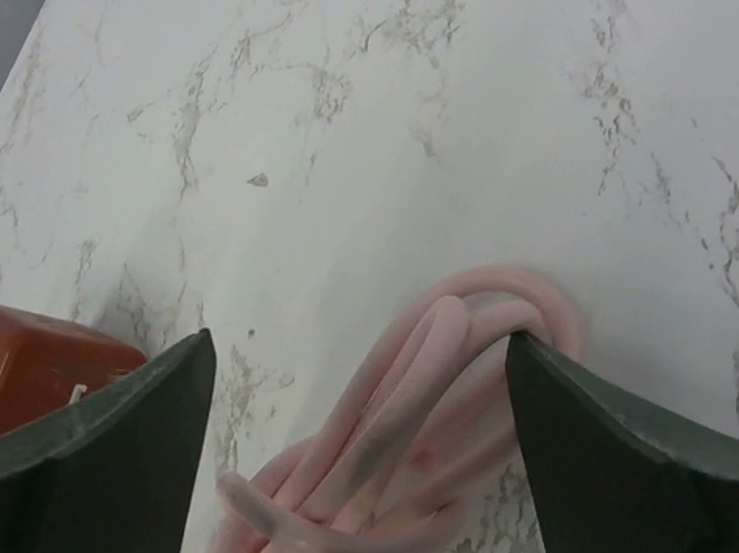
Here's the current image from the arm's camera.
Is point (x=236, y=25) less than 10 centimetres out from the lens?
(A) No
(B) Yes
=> (A) No
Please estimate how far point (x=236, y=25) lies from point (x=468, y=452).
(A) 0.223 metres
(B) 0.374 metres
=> (A) 0.223 metres
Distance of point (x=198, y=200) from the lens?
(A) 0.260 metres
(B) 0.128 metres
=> (A) 0.260 metres
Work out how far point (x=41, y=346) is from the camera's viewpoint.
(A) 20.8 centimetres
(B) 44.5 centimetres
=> (A) 20.8 centimetres
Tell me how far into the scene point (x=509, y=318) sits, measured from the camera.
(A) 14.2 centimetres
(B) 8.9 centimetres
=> (A) 14.2 centimetres
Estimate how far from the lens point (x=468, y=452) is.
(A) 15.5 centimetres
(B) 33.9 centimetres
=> (A) 15.5 centimetres
